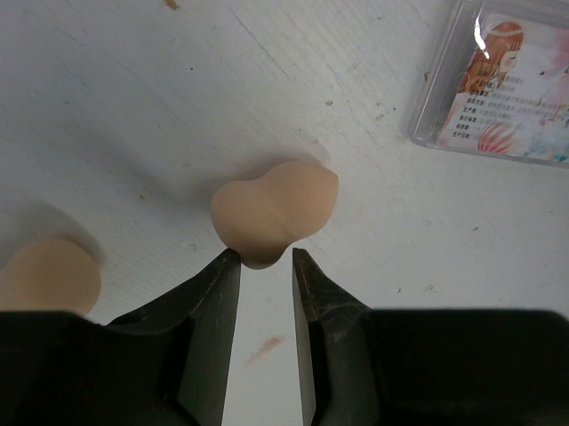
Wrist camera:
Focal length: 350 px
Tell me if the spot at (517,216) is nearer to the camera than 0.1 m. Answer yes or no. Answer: No
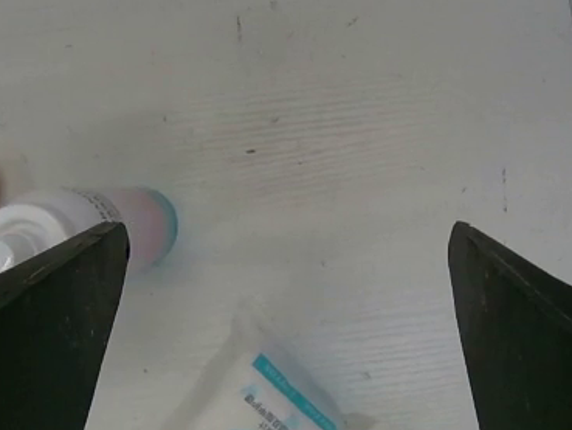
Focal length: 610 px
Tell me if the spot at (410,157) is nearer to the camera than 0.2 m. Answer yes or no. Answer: No
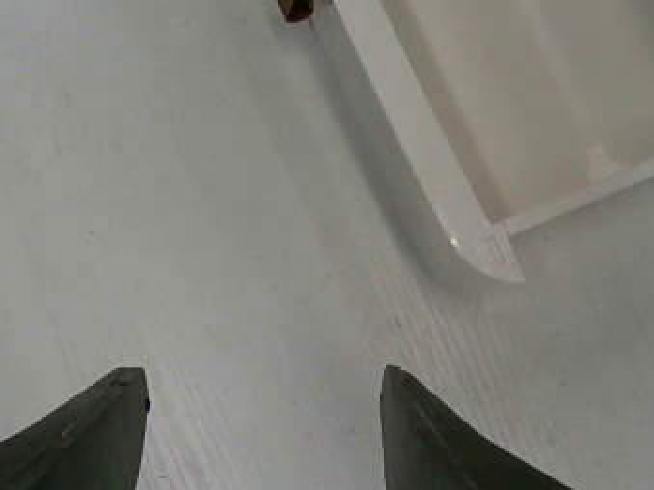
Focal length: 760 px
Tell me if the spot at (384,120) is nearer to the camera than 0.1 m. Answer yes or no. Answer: No
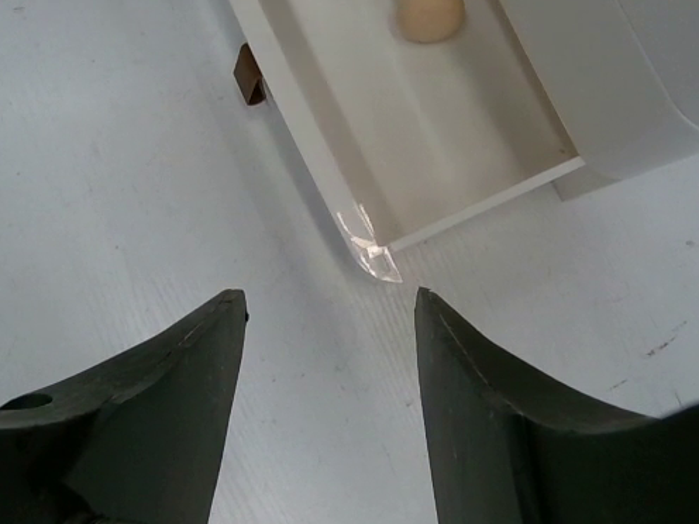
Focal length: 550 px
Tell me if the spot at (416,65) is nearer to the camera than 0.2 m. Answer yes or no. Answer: No
